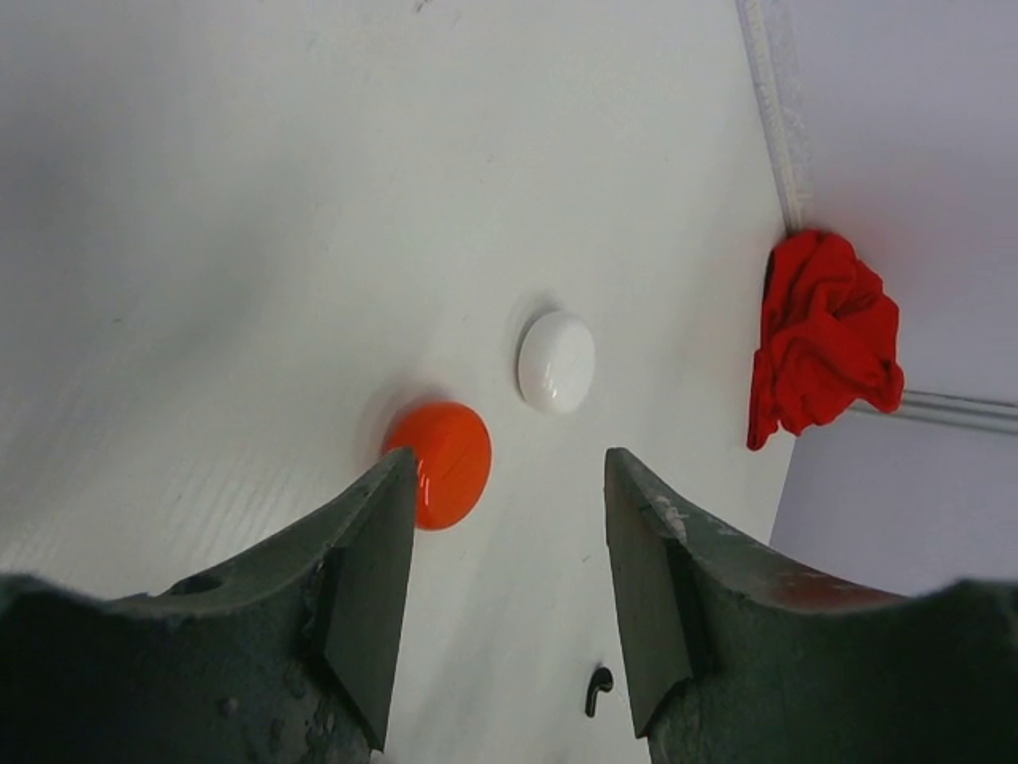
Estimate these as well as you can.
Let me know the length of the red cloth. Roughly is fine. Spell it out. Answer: twenty centimetres
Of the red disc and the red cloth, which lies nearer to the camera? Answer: the red disc
